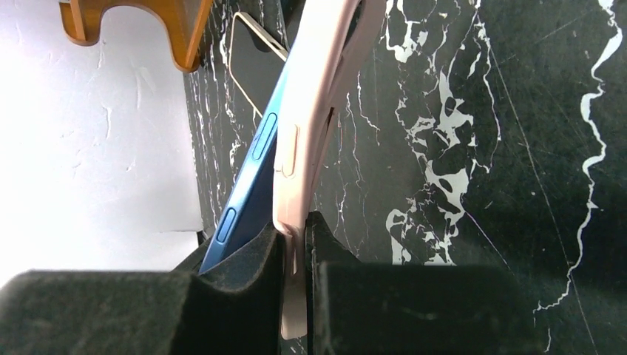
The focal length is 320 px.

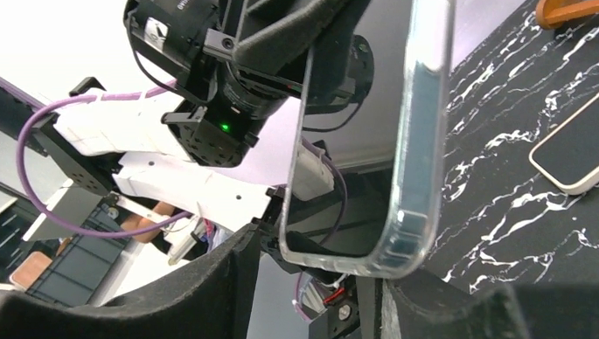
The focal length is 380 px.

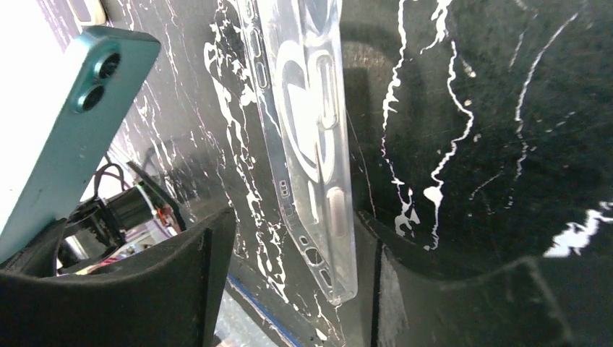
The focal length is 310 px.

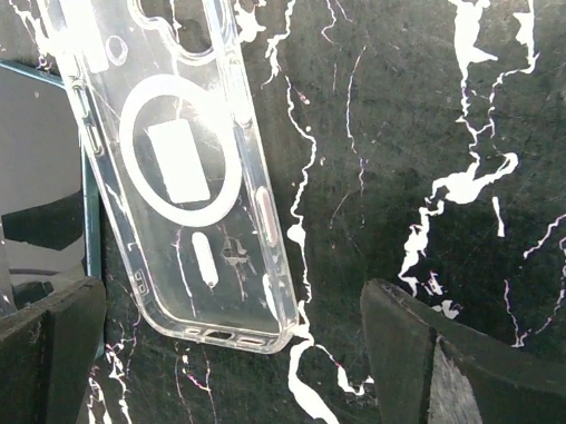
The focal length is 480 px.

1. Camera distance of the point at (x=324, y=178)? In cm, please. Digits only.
16
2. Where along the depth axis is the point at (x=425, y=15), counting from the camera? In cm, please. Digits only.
13
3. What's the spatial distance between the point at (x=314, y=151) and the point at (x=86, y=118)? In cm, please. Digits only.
11
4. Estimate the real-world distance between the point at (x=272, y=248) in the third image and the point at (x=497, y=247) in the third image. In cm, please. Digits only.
17
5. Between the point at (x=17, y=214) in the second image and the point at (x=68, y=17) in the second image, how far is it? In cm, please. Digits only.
261
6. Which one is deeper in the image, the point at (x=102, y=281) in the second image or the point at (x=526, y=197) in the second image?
point at (x=102, y=281) in the second image
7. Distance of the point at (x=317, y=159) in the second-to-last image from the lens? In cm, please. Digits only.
13
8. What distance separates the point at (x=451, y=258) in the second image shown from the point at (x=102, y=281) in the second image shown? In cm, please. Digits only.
255
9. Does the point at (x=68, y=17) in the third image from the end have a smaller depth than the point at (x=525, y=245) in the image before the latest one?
no
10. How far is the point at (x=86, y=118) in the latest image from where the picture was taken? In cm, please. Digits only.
20
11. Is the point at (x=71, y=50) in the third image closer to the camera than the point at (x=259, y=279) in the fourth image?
yes
